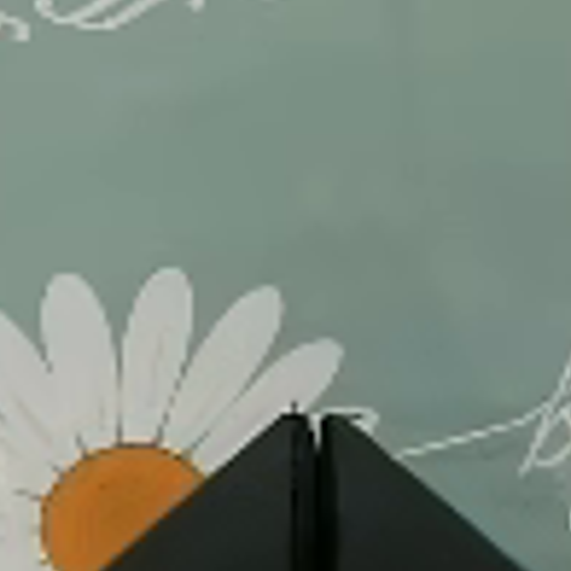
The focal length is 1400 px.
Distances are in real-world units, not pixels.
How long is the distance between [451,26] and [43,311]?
104 mm

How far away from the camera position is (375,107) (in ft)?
0.966

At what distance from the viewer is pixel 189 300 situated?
29.9cm

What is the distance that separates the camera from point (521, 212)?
31.1 centimetres

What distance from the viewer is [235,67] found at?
0.934 ft

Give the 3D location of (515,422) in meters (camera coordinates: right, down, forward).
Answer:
(0.054, 0.032, 0.328)

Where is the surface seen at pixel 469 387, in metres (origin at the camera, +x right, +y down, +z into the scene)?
(0.042, 0.024, 0.323)

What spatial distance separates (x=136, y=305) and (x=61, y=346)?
1.8 centimetres

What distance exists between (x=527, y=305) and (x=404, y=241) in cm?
3.5

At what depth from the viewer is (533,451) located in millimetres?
332

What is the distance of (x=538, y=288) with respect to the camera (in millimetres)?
318

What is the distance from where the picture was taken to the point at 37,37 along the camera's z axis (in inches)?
10.76

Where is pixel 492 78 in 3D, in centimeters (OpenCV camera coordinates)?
(4.4, -4.4, 29.8)

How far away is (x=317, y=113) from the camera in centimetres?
29.2

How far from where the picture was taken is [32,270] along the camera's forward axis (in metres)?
0.289

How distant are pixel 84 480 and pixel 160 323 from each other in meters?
0.039

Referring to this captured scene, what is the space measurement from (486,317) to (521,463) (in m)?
0.039

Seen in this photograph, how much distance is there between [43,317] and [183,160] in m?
0.044
